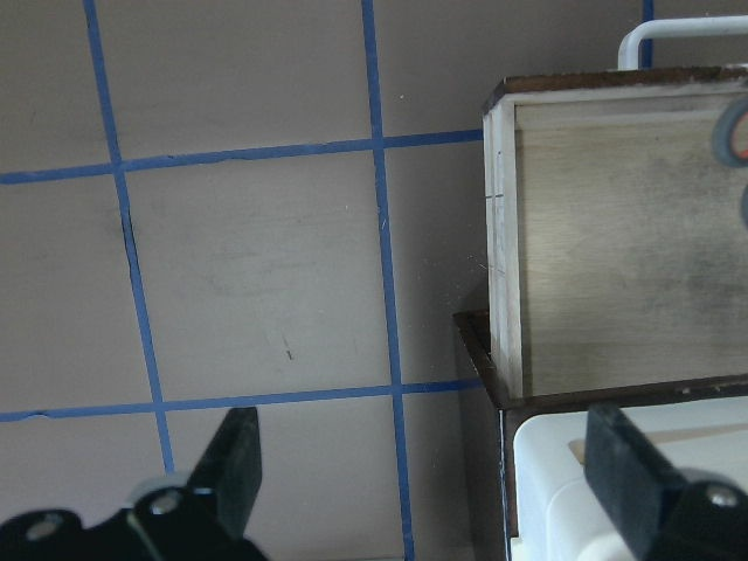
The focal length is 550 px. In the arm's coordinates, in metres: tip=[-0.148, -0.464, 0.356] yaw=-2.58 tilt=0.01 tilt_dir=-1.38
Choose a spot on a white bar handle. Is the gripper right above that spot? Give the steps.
White bar handle: pixel (726, 23)
Going straight down, the gripper lands at: (402, 246)
Offset right in the picture ≈ 0.199 m
Offset up in the picture ≈ 0.156 m
Picture right, in the arm's axes = (cos(yaw), sin(yaw)) = (cos(-2.58), sin(-2.58)) = (-0.846, -0.533)
Picture up, in the arm's axes = (-sin(yaw), cos(yaw)) = (0.533, -0.846)
Move = offset right × picture right + offset up × picture up = 0.199 × (-0.846, -0.533) + 0.156 × (0.533, -0.846) = (-0.085, -0.238) m
New position = tip + move = (-0.148, -0.464) + (-0.085, -0.238) = (-0.233, -0.702) m
Length of the move = √((-0.085)² + (-0.238)²) = 0.253 m
Lined up (within 0.02 m)? 0.253 ≥ 0.02, so no
